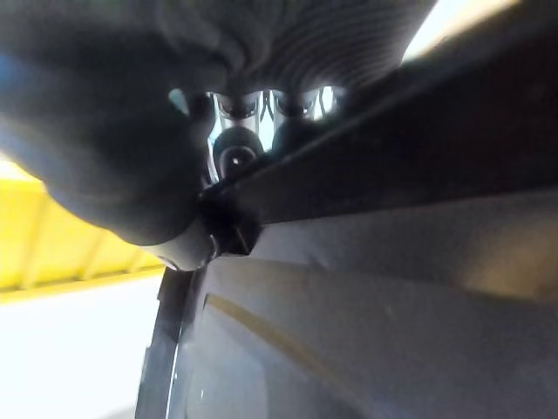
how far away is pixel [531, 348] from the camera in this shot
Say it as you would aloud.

forty-two millimetres

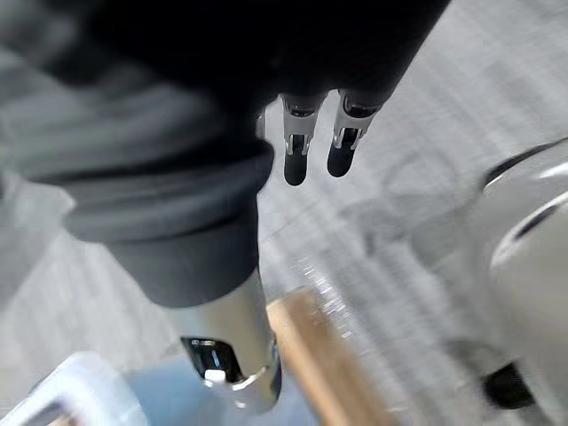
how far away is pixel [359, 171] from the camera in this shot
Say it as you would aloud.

five hundred thirty-six millimetres

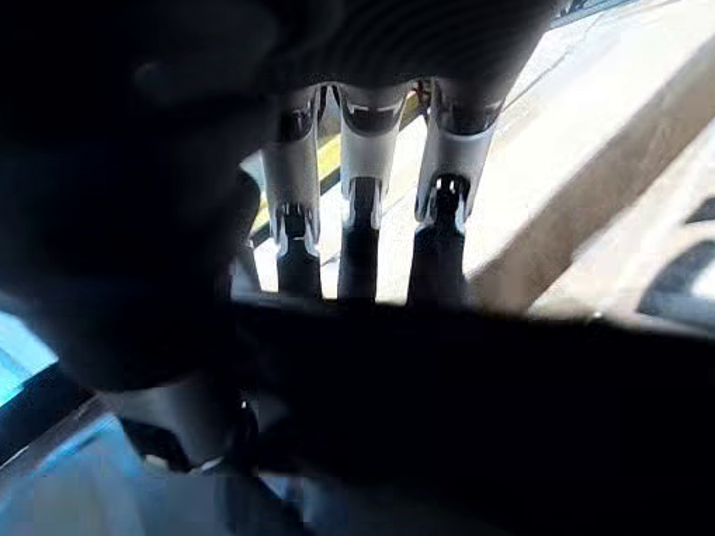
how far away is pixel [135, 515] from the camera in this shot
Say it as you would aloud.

one hundred twenty-six millimetres

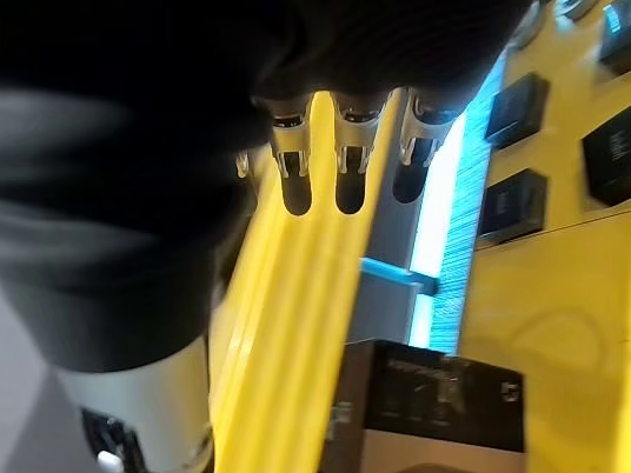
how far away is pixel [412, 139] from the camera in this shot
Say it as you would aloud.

one hundred twenty-four millimetres

